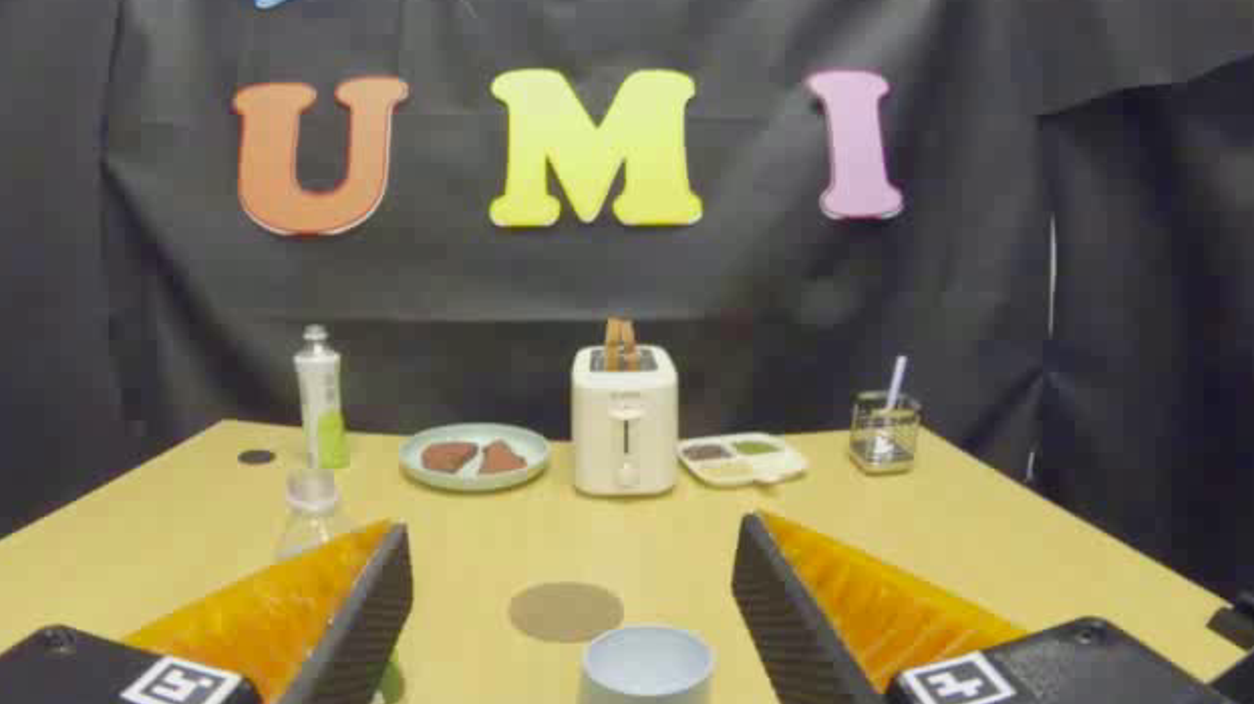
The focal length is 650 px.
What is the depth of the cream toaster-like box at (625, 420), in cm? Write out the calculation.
Physical size ≈ 12.0 cm
Opposite edges: (572, 420), (677, 420)
Size in the image = 677 - 572 = 105 px
Distance = focal length · physical size / size in the image = 650 · 12.0 / 105 = 74.3 cm
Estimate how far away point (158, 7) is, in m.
0.968
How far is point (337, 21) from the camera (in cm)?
103.7
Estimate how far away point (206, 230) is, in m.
0.984
